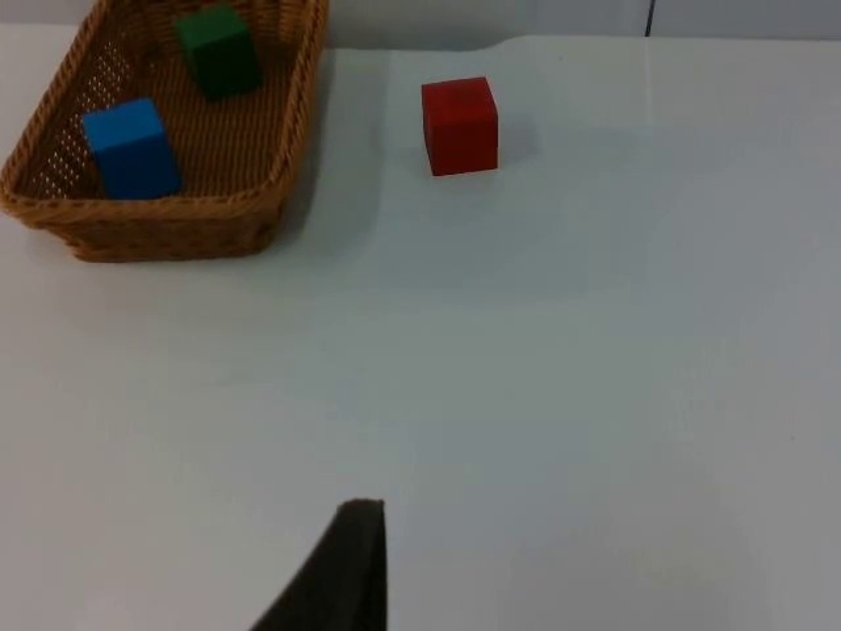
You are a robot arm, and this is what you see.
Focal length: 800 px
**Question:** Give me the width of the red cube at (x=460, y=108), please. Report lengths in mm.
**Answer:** 52 mm

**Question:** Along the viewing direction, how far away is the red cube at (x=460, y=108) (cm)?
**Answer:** 57.9 cm

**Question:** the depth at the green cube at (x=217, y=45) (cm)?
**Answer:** 63.3 cm

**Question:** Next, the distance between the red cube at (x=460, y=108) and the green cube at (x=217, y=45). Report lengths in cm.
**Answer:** 20.5 cm

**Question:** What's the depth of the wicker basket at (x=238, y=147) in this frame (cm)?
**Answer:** 62.4 cm

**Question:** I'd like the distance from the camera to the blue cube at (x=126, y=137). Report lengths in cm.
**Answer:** 55.2 cm

